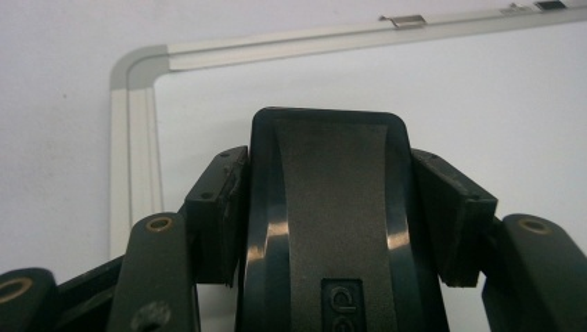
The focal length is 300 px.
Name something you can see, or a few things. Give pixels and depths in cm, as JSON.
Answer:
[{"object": "black eraser", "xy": [332, 228], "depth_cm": 7.5}]

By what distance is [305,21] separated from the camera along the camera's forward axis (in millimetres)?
180

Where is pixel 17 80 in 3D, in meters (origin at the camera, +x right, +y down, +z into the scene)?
(-0.131, -0.040, 0.141)

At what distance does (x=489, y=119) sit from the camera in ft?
0.483

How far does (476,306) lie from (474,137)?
80 millimetres

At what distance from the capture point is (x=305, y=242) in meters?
0.073

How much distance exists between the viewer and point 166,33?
165 millimetres

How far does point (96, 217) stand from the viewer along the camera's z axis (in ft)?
0.370

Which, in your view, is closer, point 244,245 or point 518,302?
point 518,302

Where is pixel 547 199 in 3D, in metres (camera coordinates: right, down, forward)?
(0.110, 0.015, 0.129)

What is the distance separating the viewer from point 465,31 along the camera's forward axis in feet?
0.561

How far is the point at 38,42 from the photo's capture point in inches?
6.08

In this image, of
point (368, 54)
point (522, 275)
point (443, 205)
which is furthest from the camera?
point (368, 54)

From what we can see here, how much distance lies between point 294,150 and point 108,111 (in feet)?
0.330

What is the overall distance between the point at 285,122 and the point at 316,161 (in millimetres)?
17

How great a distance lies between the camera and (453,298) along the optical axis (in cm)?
9.4

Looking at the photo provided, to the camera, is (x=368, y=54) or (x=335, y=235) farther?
(x=368, y=54)
